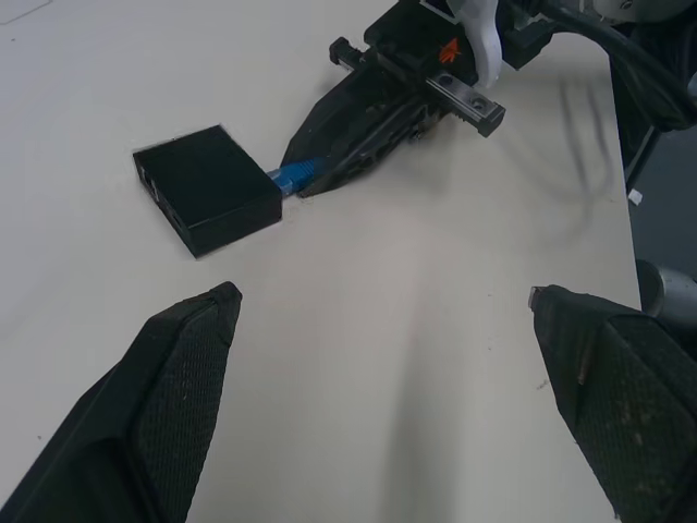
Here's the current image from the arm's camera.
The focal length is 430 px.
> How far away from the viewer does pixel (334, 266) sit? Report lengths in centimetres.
Approx. 19.2 cm
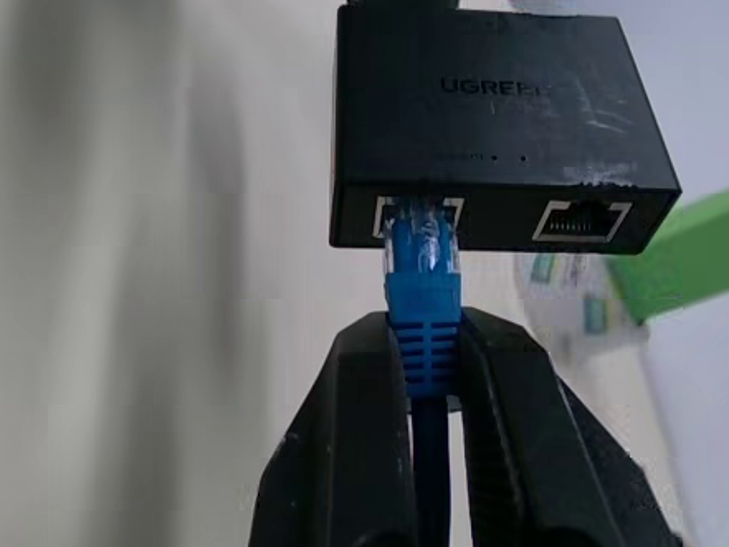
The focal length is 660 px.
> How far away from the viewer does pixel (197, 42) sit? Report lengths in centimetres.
Approx. 23.7 cm
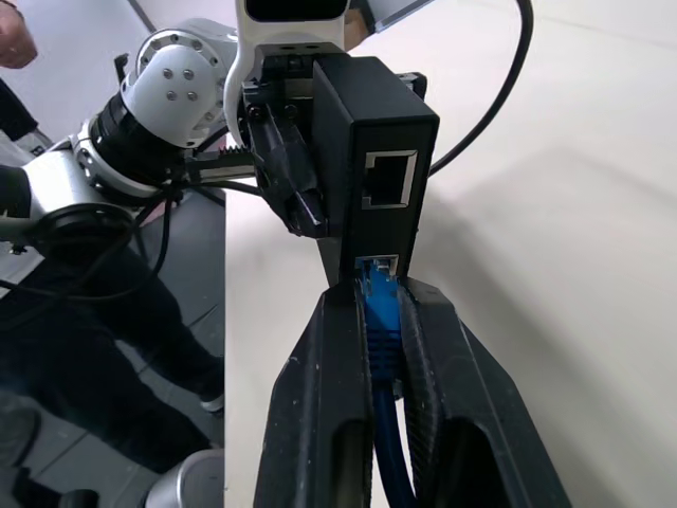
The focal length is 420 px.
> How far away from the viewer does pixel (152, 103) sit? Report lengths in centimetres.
Approx. 23.2 cm
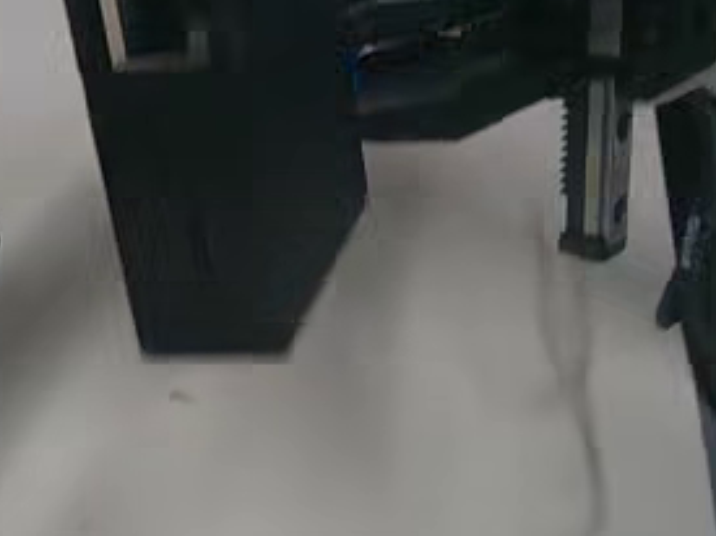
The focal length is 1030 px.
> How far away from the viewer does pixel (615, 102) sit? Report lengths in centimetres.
Approx. 19.9 cm
